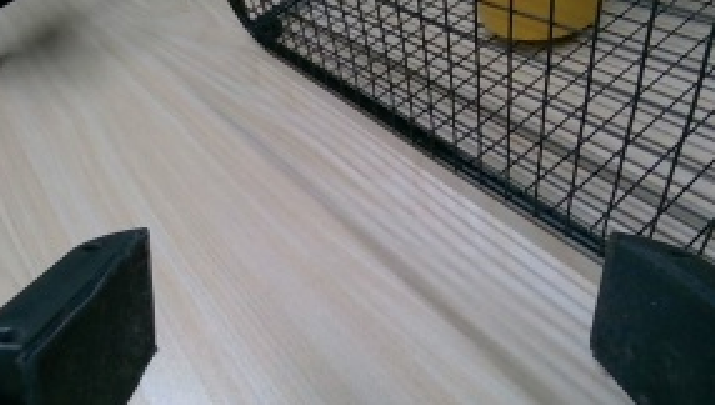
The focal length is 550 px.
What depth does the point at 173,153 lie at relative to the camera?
0.931 ft

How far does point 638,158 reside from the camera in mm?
214

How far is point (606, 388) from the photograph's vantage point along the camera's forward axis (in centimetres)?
16.3

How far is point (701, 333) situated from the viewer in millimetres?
75

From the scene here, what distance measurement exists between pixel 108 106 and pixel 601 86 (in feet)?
0.907

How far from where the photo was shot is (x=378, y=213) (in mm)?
226

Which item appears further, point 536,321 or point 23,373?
point 536,321

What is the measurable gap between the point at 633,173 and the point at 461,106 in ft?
0.260

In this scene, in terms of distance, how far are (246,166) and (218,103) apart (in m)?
0.062

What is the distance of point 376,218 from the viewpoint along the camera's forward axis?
0.738 ft

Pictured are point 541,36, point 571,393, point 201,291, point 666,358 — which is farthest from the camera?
point 541,36

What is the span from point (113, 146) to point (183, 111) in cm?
4.4

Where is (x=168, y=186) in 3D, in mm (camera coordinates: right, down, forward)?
(-95, -8, 267)

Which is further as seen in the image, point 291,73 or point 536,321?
point 291,73

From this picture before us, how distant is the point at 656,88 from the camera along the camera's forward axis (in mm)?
235

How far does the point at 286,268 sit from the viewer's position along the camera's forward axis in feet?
0.713

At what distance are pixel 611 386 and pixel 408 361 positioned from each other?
0.060 meters

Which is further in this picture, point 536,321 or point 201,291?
point 201,291

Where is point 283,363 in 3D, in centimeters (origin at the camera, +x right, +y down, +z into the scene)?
(-2.6, 5.7, 19.0)

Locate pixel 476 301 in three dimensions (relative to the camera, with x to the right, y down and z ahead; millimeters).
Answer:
(41, 34, 191)

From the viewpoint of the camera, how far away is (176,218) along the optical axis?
0.250 meters

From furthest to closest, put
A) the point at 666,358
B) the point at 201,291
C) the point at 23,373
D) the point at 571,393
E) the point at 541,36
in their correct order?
1. the point at 541,36
2. the point at 201,291
3. the point at 571,393
4. the point at 666,358
5. the point at 23,373

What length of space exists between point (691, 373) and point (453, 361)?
10.6 cm
